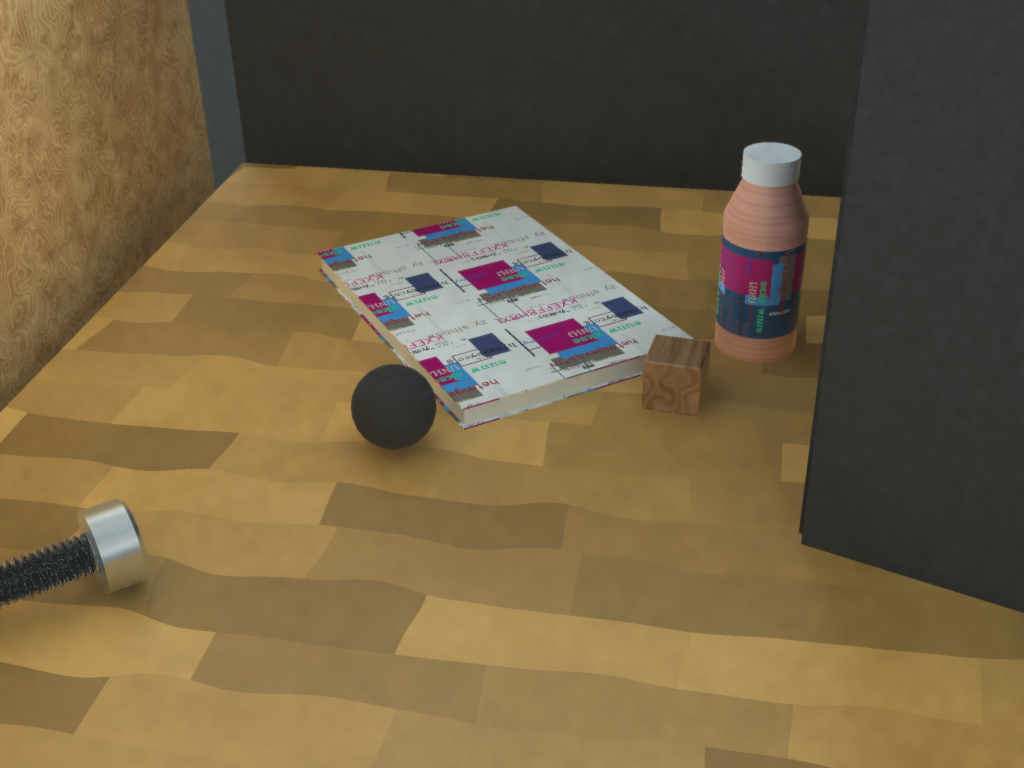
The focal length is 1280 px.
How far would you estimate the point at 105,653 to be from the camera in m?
0.53

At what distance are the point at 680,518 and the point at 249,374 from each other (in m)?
0.26

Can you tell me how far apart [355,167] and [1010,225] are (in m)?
0.63

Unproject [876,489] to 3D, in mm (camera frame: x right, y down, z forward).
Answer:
(155, 45, 543)

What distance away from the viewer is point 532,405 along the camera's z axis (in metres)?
0.68

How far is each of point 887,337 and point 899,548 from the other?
0.10 meters

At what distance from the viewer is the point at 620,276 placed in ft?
2.64

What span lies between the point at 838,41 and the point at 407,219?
1.053 feet

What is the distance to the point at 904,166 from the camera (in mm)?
471

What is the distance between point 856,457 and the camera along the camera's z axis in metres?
0.54

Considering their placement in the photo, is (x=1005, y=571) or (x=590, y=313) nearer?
(x=1005, y=571)

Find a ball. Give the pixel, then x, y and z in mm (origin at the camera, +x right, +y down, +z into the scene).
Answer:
[393,406], at (-57, 11, 620)

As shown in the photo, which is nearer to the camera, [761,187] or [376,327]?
[761,187]

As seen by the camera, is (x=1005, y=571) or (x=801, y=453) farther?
(x=801, y=453)

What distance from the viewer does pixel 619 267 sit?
32.13 inches

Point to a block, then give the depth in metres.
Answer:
(676, 375), 0.657 metres

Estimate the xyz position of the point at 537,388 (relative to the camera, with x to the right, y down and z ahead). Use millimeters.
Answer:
(13, 2, 674)

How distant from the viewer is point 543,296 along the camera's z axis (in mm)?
756

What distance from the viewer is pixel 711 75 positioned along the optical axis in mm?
909
